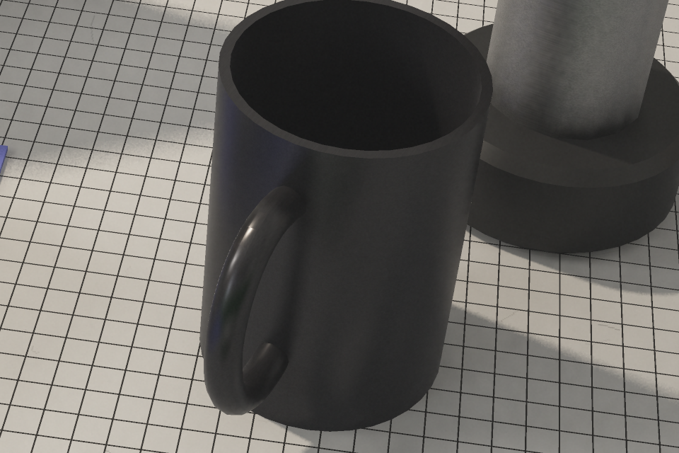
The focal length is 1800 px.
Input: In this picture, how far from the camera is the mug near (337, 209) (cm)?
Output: The mug near (337, 209) is at a depth of 45.7 centimeters.
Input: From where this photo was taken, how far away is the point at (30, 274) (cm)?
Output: The estimated depth of the point at (30, 274) from the camera is 54.8 centimeters.
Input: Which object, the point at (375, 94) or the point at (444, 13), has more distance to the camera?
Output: Of the point at (375, 94) and the point at (444, 13), the one with the larger depth is the point at (444, 13).
